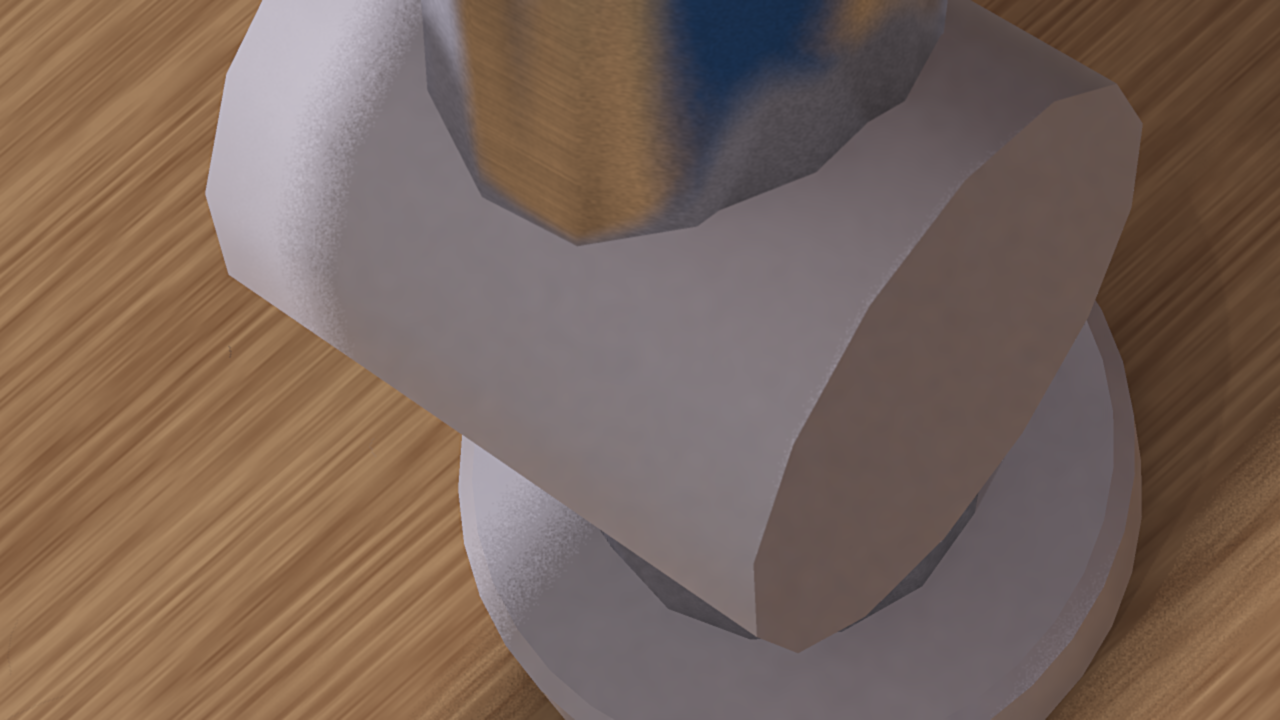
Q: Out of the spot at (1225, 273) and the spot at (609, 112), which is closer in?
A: The spot at (609, 112).
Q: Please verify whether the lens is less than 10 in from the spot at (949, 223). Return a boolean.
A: False
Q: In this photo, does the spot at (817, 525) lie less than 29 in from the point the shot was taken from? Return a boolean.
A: True
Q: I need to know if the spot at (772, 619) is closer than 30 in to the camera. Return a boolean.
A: True
